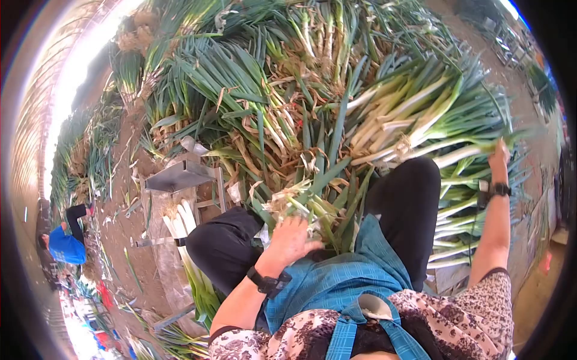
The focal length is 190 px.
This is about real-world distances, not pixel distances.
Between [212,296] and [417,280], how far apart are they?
26.63 inches

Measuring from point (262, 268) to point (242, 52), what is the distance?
105.3cm

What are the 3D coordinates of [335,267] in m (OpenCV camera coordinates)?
(0.097, 0.186, 0.375)

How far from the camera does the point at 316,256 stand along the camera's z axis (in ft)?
2.010

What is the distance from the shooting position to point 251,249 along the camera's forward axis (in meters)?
0.456

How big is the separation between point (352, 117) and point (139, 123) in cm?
172.1

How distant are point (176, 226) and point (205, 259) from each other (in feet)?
1.183

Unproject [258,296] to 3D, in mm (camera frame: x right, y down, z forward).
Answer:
(-66, 218, 308)

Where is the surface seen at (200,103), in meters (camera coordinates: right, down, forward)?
(-0.545, -0.484, 0.923)

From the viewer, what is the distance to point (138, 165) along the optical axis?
1.075 m

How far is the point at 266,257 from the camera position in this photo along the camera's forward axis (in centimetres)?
34.8

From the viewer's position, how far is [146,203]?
39.67 inches

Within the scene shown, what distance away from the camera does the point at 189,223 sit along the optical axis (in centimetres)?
68.3

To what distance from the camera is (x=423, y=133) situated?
0.525m

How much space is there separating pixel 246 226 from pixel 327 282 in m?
0.317

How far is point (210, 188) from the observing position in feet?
3.060

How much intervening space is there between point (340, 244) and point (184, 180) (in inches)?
27.60

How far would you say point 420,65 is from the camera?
0.545 metres
